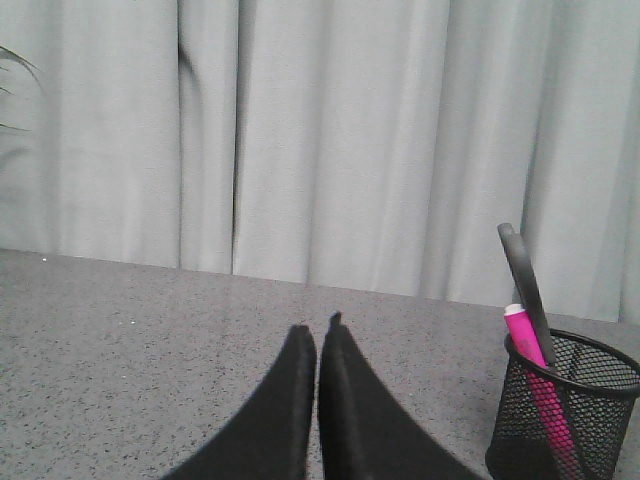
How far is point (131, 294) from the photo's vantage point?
57.3 cm

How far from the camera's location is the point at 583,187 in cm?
66.0

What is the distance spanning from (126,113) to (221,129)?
122 millimetres

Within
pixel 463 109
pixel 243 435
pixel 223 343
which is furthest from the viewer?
pixel 463 109

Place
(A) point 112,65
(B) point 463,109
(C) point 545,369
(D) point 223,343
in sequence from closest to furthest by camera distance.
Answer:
(C) point 545,369, (D) point 223,343, (A) point 112,65, (B) point 463,109

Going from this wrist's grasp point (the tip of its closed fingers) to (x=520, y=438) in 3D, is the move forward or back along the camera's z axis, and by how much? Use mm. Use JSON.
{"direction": "forward", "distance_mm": 217}

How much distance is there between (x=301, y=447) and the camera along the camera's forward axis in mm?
67

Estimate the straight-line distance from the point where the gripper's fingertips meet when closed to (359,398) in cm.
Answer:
3.7

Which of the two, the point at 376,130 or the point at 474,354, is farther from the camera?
the point at 376,130

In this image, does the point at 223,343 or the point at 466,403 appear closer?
the point at 466,403

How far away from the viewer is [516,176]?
664 mm

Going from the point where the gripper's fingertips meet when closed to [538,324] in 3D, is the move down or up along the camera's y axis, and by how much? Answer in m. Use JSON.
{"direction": "down", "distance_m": 0.039}

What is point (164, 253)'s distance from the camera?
67.1cm

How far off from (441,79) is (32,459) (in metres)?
0.567

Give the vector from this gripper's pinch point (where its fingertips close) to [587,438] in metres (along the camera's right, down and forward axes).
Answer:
(0.168, 0.104, 0.197)

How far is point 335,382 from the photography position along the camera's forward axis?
0.285 feet

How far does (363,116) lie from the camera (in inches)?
25.92

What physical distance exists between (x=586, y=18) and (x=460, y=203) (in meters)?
0.277

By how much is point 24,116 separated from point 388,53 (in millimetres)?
467

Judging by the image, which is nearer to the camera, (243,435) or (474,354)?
(243,435)

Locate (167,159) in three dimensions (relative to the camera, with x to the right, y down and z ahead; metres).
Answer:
(-0.200, -0.079, 0.644)

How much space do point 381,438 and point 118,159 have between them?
2.129ft

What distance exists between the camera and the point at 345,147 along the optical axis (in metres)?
0.675

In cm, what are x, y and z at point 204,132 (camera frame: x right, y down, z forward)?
(-15.0, -11.3, 63.7)

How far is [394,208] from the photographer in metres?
0.654

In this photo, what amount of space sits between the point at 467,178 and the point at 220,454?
64.3 centimetres

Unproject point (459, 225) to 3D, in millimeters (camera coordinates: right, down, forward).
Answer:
(191, 7, 679)
